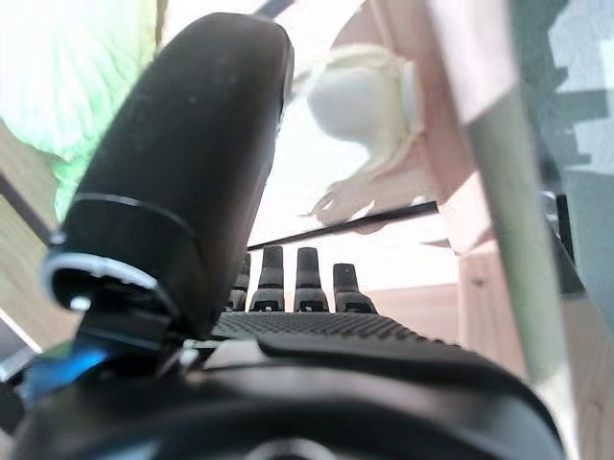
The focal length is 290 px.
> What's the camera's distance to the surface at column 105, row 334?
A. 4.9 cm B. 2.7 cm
A. 4.9 cm
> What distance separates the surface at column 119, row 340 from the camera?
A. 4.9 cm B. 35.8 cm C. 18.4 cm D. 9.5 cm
A. 4.9 cm
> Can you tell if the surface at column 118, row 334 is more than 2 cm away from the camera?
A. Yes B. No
A. Yes
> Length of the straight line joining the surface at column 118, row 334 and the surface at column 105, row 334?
0.2 cm.
